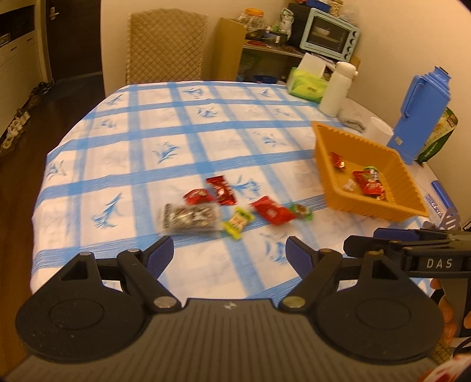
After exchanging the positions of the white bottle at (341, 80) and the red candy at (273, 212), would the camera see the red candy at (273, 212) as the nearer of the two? no
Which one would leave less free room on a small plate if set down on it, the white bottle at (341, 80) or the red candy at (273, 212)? the white bottle
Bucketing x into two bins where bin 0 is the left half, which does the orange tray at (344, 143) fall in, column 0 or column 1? column 1
